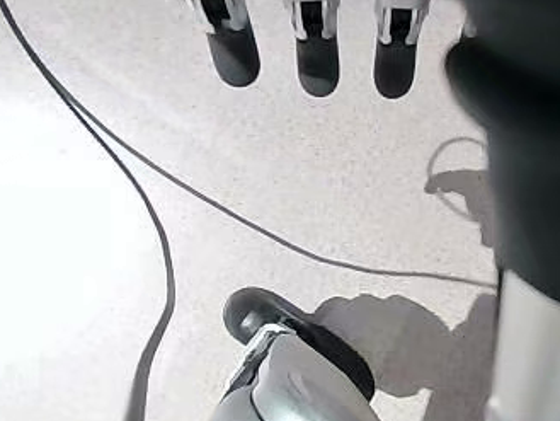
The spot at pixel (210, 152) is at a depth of 0.566 m.
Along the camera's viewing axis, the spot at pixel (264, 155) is 0.566 m out.
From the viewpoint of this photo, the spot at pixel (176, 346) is 0.543 m away.
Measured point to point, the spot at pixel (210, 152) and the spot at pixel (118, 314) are 0.189 m apart.
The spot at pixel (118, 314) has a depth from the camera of 0.545 m.
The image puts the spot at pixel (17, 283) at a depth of 0.545 m.
